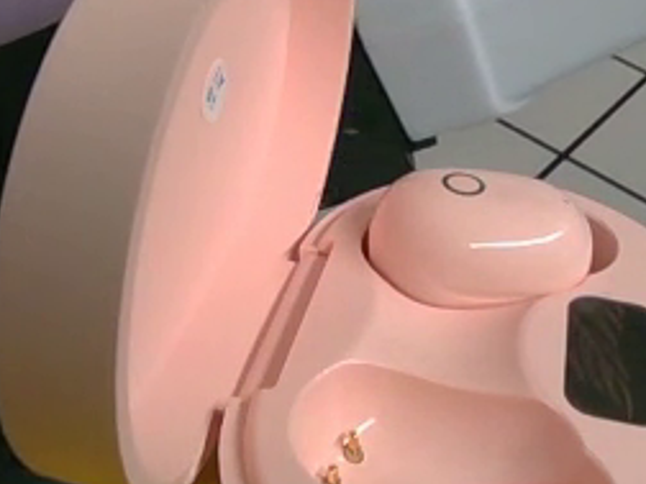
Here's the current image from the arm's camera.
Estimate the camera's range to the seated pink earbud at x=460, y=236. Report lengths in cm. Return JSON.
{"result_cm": 9.1}
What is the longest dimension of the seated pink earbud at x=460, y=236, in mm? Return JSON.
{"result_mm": 21}
